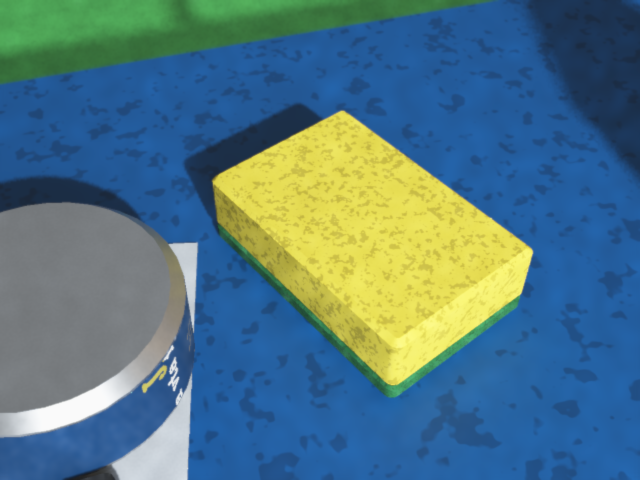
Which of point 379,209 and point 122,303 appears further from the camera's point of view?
point 379,209

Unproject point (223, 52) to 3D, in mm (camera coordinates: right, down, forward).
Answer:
(-44, -86, 388)

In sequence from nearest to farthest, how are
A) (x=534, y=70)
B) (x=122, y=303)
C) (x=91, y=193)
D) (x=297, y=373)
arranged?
(x=122, y=303)
(x=297, y=373)
(x=91, y=193)
(x=534, y=70)

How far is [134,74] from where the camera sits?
375mm

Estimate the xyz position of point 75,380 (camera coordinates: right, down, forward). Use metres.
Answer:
(-0.064, 0.037, 0.222)

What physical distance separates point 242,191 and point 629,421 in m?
0.142

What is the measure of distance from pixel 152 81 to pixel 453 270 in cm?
17.9

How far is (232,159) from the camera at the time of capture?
0.337 metres

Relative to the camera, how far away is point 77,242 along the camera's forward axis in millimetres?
256

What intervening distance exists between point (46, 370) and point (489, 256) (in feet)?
0.441

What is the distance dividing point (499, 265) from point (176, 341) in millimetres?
100

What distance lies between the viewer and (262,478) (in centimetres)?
24.2

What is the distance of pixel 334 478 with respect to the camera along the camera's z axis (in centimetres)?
24.2

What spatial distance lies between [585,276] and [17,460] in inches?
7.59

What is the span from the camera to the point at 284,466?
24.5cm

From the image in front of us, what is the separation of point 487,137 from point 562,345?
0.347 feet

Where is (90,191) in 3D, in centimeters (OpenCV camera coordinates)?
(-8.8, -1.9, 32.3)

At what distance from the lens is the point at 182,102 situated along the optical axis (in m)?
0.362

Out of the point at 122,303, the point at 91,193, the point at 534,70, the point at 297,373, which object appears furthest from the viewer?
the point at 534,70

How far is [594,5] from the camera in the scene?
0.418 metres

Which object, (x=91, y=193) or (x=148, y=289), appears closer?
(x=148, y=289)

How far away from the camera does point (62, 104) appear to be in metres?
0.360

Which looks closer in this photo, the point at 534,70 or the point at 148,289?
the point at 148,289
